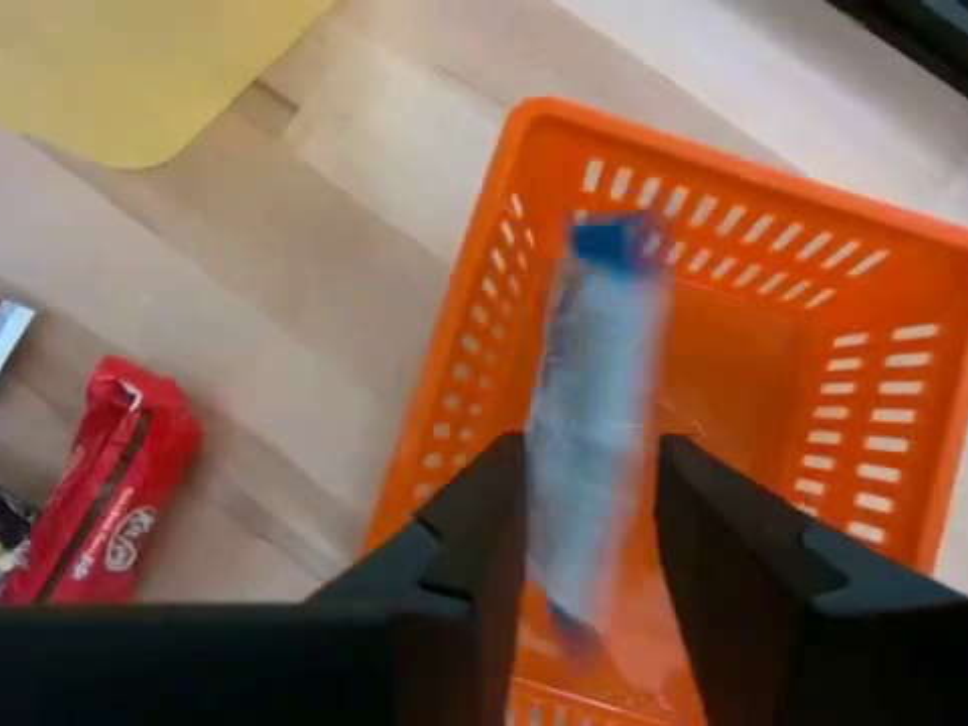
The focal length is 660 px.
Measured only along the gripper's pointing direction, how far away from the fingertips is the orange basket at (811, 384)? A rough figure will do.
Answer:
0.08 metres
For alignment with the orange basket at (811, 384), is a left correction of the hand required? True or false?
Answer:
false
